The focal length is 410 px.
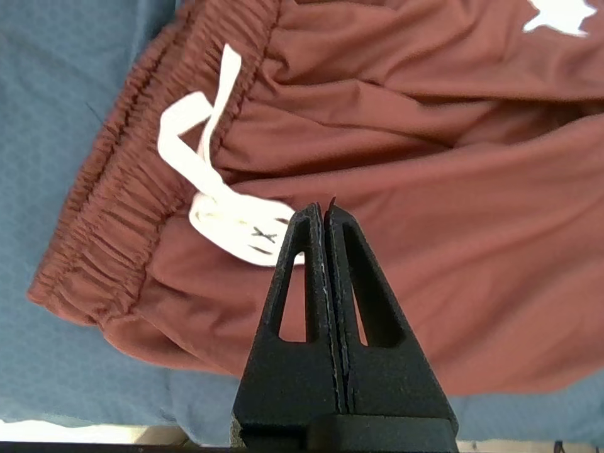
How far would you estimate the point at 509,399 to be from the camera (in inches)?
12.52

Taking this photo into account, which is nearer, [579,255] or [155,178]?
[155,178]

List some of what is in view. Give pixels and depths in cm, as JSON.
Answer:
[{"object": "gathered waistband", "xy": [116, 208], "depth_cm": 19.2}, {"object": "white drawstring", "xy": [209, 195], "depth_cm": 17.5}]

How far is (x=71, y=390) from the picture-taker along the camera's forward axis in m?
0.223

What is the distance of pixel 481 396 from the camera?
307mm

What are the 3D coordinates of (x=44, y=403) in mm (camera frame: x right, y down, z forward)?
(-148, 102, 227)

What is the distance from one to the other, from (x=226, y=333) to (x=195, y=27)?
0.146 m

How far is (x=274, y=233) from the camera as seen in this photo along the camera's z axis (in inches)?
6.99

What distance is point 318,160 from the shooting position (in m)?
0.220

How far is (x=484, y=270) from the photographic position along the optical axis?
275 mm

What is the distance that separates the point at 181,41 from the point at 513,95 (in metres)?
0.211

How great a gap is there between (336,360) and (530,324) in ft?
0.856

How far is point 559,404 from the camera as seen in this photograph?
34.1 centimetres

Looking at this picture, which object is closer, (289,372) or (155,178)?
(289,372)

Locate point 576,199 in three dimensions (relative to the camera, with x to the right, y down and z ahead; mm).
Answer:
(192, -19, 293)

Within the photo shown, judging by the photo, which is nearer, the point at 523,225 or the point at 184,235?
the point at 184,235

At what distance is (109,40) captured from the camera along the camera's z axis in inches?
8.20

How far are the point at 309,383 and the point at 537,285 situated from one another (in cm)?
27.3
